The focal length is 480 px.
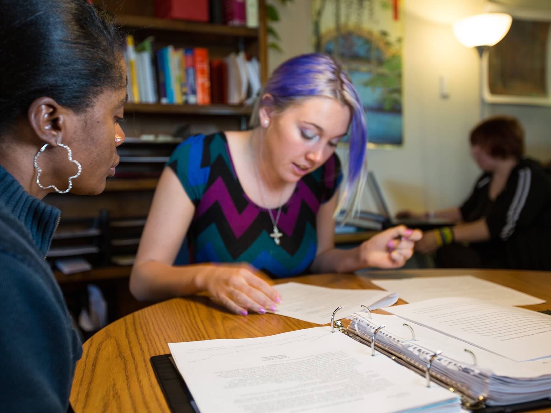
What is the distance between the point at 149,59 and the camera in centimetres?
219

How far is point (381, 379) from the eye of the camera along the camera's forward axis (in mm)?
555

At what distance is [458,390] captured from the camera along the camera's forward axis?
53 cm

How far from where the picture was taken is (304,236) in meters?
1.43

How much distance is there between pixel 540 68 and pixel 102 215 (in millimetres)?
2976

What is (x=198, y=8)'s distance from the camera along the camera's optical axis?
2.24 metres

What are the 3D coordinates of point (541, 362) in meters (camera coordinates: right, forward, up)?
(0.32, 0.57, -0.19)

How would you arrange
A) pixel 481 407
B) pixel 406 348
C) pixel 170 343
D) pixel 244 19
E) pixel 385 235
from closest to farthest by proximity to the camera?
1. pixel 481 407
2. pixel 406 348
3. pixel 170 343
4. pixel 385 235
5. pixel 244 19

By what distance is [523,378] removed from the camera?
0.52m

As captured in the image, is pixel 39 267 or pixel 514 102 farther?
pixel 514 102

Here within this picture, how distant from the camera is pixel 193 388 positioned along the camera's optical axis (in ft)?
1.77

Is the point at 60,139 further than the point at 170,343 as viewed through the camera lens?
No

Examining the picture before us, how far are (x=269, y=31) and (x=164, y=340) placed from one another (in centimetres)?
219

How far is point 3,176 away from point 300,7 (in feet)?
8.34

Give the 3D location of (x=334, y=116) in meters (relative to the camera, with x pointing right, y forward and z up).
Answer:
(0.16, 1.27, 0.24)

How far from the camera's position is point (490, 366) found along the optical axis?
55 centimetres

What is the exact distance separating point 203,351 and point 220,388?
14cm

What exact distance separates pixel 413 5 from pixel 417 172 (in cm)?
104

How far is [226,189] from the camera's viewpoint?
137 centimetres

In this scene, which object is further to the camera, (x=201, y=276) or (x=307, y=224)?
(x=307, y=224)

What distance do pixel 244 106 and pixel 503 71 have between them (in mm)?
1925

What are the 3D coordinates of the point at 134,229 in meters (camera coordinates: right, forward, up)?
(-0.71, 2.42, -0.12)

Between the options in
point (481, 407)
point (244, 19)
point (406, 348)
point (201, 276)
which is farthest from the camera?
point (244, 19)
